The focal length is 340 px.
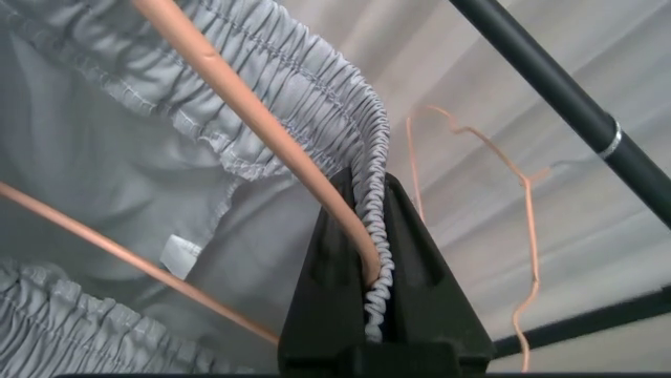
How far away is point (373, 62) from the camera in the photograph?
3.237ft

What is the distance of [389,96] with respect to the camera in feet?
3.218
